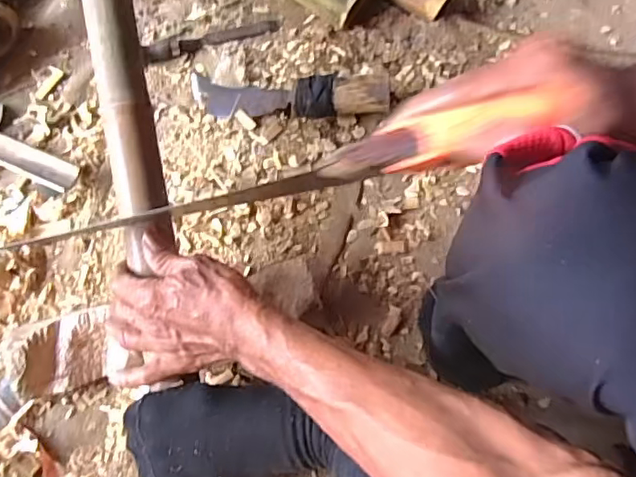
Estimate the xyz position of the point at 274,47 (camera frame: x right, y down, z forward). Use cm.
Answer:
(-5.6, -24.0, 70.1)

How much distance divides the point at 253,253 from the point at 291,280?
7.6 cm

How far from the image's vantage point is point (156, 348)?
0.466m

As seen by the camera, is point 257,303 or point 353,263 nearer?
point 257,303

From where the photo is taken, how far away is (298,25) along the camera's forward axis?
71.0cm

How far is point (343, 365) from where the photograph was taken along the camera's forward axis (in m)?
0.376

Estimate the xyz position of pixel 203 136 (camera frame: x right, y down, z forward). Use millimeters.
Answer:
(-137, -122, 658)

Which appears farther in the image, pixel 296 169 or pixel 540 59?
pixel 296 169

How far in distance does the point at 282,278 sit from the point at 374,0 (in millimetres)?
395

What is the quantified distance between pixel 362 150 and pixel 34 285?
396mm

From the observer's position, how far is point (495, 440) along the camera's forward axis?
31.9cm

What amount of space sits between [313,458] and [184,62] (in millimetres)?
483

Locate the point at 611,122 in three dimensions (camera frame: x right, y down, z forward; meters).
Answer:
(0.162, -0.066, 0.342)

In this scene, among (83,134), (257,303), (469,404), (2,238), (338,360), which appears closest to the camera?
(469,404)

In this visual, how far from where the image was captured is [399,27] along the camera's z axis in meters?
0.708

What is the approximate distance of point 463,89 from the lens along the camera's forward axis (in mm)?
357

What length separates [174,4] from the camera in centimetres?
71.6

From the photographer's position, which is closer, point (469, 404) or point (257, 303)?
point (469, 404)

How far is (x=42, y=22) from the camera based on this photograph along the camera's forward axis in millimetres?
677

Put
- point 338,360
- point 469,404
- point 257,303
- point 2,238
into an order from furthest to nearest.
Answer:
point 2,238
point 257,303
point 338,360
point 469,404

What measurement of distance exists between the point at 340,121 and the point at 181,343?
0.337 meters

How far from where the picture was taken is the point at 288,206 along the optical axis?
0.633 metres

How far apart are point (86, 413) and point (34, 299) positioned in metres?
0.132
